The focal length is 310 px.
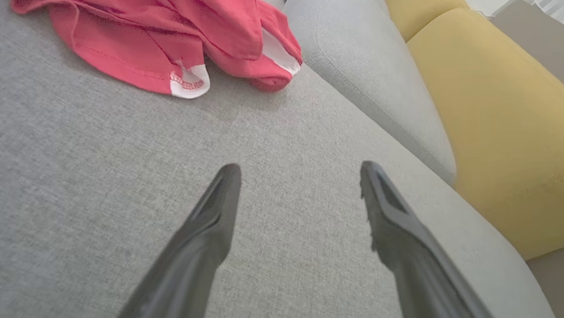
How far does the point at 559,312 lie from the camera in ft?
2.506

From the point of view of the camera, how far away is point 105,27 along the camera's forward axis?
20.3 centimetres

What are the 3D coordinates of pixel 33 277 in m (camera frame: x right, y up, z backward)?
(-0.099, -0.048, -0.127)

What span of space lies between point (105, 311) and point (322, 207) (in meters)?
0.161

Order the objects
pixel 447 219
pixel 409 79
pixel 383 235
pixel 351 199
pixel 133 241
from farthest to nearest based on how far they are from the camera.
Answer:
pixel 409 79, pixel 447 219, pixel 351 199, pixel 133 241, pixel 383 235

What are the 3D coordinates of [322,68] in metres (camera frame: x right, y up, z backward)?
(0.083, 0.188, -0.630)

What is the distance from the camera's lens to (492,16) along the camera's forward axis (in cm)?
162.3

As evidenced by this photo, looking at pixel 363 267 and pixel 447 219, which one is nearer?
pixel 363 267

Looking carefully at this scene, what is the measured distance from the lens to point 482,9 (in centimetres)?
172.1

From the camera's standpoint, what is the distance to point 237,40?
8.69 inches

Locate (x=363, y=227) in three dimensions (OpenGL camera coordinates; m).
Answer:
(0.071, -0.060, -0.271)

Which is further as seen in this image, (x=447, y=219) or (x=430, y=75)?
(x=430, y=75)

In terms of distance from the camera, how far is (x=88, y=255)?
0.142 metres

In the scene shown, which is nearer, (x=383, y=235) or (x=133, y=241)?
(x=383, y=235)

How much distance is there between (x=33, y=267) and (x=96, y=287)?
0.025 meters

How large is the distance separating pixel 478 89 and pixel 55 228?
3.818 feet

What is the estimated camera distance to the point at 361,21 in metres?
0.895

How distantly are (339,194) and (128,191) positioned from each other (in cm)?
17.3

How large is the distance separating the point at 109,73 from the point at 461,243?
16.78 inches

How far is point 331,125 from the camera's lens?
342mm

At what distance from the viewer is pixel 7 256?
125mm

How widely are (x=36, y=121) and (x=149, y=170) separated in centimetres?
5.8

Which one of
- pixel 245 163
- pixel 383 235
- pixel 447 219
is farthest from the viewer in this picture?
pixel 447 219
